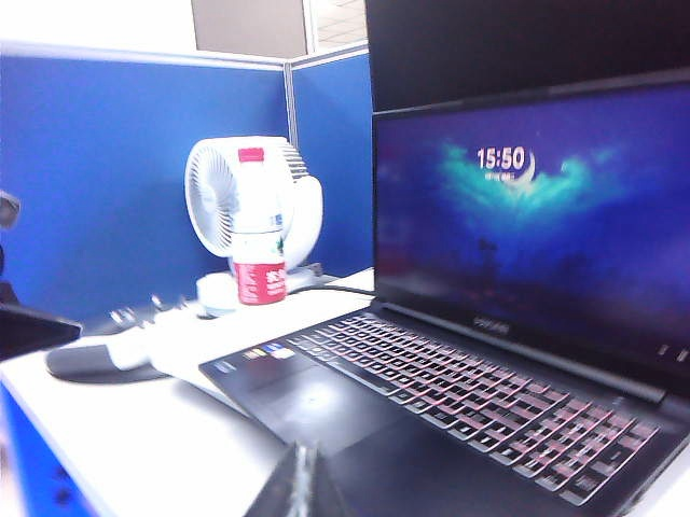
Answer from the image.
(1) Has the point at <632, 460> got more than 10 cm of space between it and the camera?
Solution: Yes.
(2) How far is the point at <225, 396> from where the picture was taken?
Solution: Around 43.9 cm.
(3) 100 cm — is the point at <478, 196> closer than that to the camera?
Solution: Yes.
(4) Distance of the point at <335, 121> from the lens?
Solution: Around 98.2 cm.
